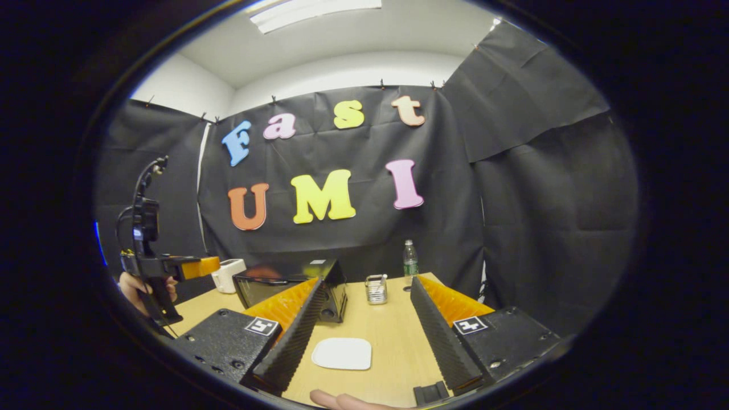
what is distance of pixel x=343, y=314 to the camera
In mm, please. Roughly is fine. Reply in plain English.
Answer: Pixel x=343, y=314 appears at a camera distance of 508mm.
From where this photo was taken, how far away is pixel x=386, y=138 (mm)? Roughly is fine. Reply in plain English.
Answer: From where the picture was taken, pixel x=386, y=138 is about 1043mm away.
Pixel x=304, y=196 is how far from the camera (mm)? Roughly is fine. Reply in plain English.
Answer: From the lens, pixel x=304, y=196 is about 1034mm away.
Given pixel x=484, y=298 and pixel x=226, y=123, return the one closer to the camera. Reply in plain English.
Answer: Of pixel x=484, y=298 and pixel x=226, y=123, nearest the camera position is pixel x=484, y=298.
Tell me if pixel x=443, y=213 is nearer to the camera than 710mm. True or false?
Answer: False
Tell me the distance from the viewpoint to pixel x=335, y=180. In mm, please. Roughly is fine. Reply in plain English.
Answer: The z-distance from the camera to pixel x=335, y=180 is 1046mm.
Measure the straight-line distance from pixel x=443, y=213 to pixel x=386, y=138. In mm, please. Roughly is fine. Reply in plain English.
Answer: Pixel x=386, y=138 lies at a distance from pixel x=443, y=213 of about 607mm.
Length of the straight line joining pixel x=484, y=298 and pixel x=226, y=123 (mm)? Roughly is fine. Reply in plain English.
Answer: Taking depth into account, pixel x=484, y=298 and pixel x=226, y=123 are 2501mm apart.
